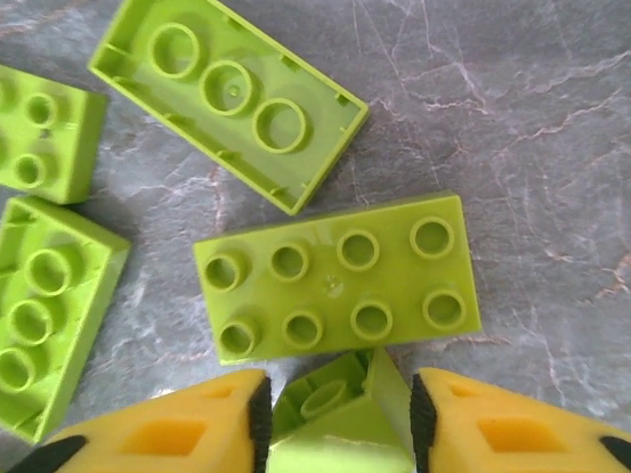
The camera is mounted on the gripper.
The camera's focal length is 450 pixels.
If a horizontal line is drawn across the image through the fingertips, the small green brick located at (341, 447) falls below it.
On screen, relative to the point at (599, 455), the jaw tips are higher.
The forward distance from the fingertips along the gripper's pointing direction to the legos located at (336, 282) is 17 mm.
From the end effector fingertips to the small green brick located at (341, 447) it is 14 mm.
